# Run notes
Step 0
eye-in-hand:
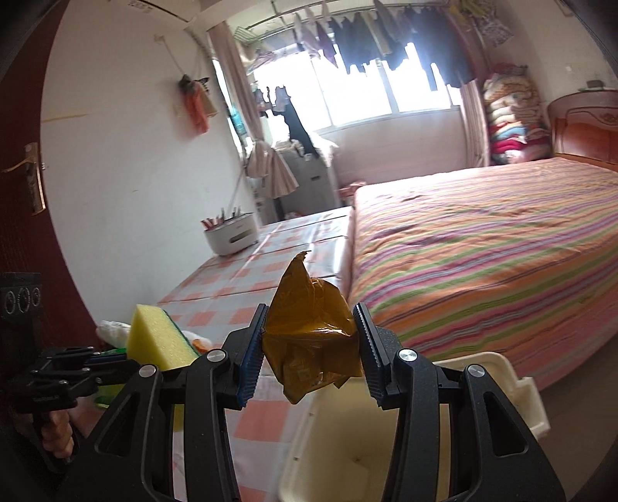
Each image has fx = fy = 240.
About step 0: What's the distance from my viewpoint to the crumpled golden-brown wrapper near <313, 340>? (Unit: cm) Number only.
10.2
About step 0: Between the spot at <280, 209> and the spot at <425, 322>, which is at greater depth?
spot at <280, 209>
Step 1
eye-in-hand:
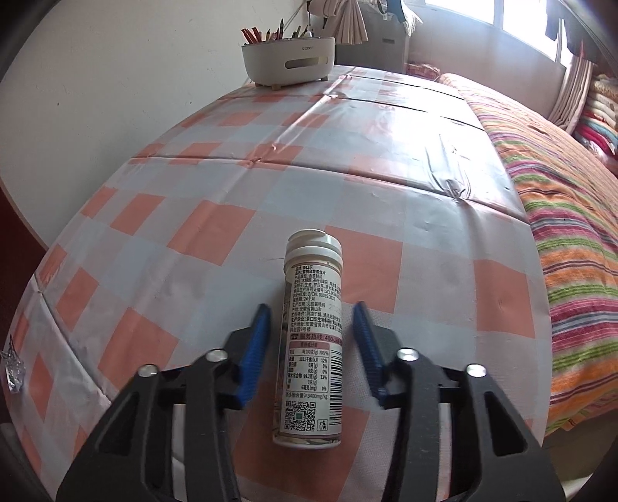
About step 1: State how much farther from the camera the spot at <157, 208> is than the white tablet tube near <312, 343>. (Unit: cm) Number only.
10.6
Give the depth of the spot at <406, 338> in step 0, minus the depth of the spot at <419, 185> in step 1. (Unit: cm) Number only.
10.8
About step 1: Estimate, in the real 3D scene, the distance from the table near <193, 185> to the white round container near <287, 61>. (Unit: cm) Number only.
37.4
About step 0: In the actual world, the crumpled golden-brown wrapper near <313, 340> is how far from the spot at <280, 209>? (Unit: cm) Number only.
232.3
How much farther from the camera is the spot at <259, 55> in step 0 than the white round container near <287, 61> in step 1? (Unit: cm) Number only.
123.6
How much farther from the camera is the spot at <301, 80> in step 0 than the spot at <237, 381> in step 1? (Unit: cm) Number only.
225.2
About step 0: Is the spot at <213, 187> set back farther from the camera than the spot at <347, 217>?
yes
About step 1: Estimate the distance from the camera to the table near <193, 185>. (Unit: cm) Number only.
21.4
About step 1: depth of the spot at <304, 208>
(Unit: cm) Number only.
18.2
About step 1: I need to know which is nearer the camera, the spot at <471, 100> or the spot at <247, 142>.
spot at <247, 142>
